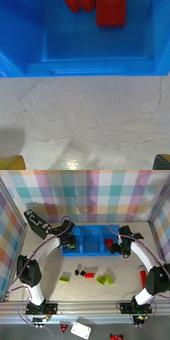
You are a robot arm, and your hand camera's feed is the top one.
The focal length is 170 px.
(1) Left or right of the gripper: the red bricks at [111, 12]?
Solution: right
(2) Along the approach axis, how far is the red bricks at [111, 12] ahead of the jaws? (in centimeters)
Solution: 13.7
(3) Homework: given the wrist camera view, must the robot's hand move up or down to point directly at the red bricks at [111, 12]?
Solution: up
